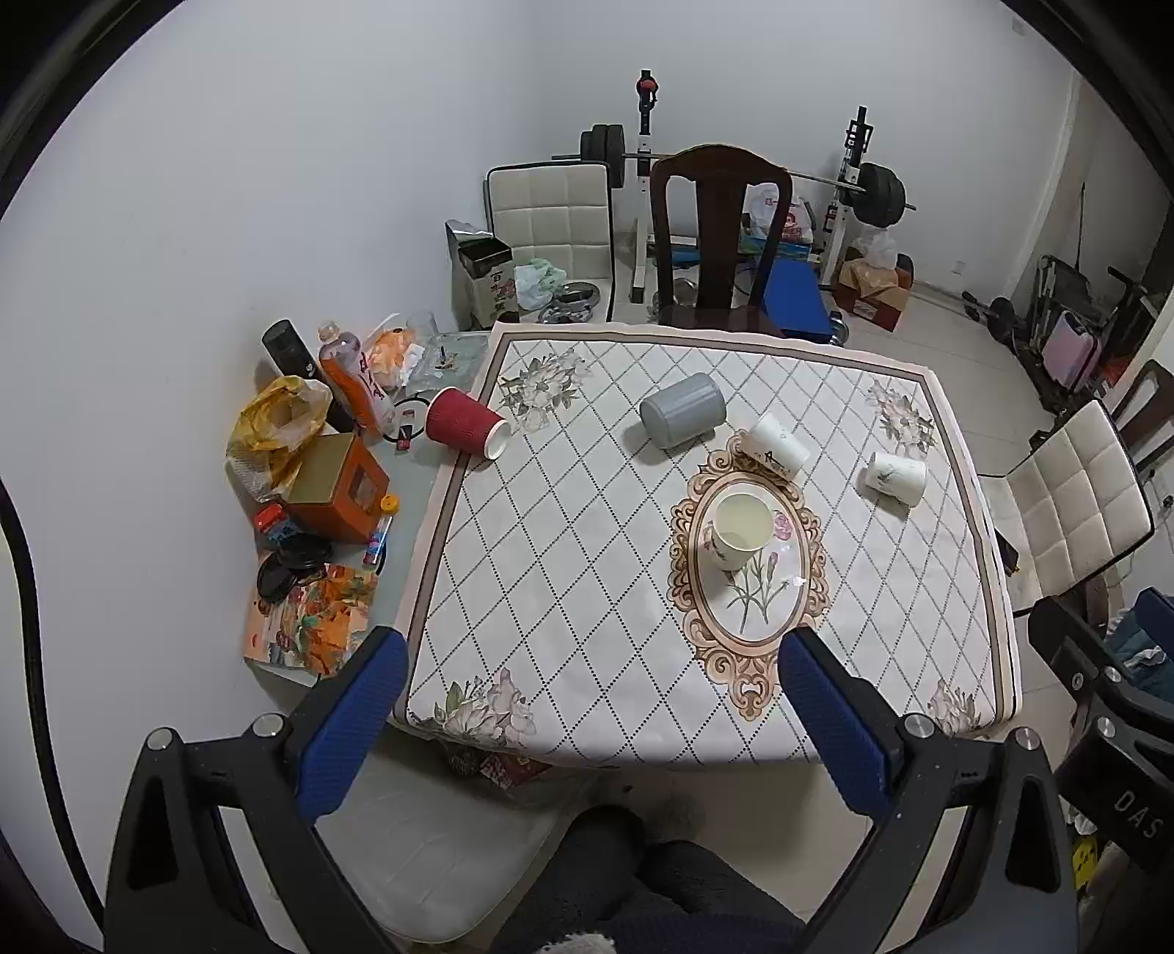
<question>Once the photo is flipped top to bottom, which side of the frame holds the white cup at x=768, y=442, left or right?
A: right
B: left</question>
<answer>A</answer>
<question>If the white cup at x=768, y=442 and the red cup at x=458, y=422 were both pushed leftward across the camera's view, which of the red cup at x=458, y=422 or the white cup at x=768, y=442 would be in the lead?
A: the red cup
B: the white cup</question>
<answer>A</answer>
